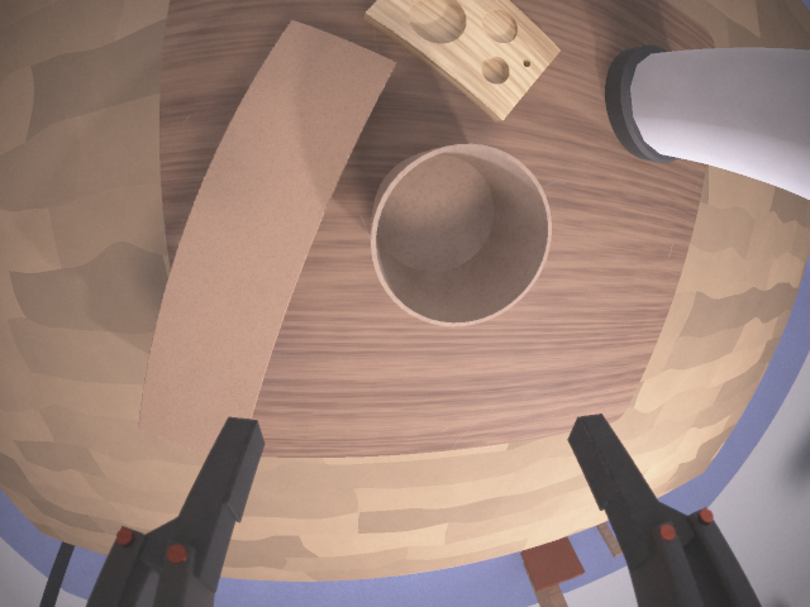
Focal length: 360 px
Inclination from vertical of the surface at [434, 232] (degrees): 90°
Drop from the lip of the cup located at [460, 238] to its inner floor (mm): 57 mm
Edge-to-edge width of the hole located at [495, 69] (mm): 18 mm
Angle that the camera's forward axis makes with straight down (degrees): 27°
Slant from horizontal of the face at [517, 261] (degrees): 85°
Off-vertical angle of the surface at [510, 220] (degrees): 6°
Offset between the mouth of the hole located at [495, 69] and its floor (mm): 9 mm
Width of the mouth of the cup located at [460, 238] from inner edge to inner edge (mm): 83 mm
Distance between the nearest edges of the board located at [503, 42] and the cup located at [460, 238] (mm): 30 mm
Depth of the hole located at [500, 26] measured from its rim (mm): 4 mm
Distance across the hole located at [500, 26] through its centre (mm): 22 mm
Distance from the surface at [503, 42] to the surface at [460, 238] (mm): 125 mm
